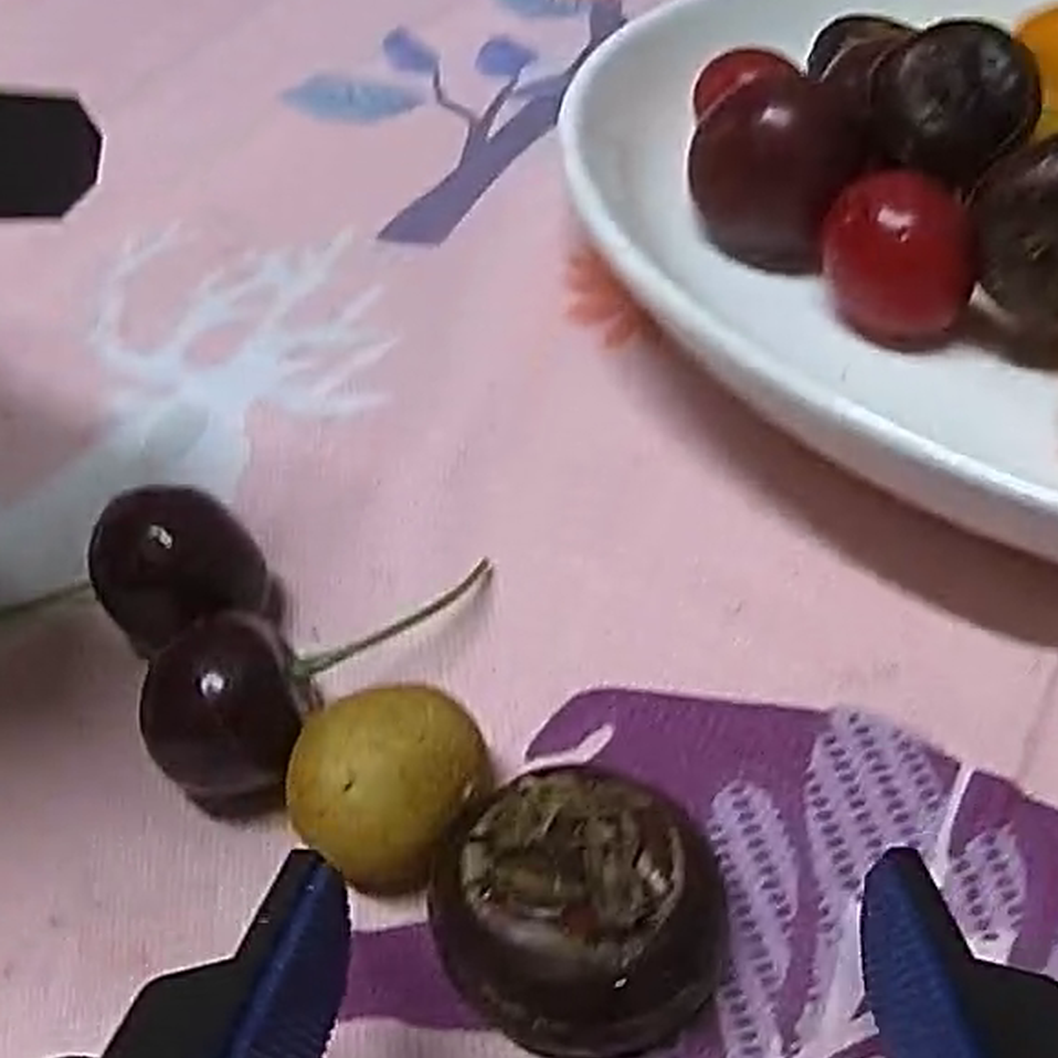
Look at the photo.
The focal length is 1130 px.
the dark rough-topped round fruit near x=576, y=907 grasp width (cm)	3.7
Euclidean the white plate near x=625, y=123–the dark rough-topped round fruit near x=576, y=907 (cm)	18.3
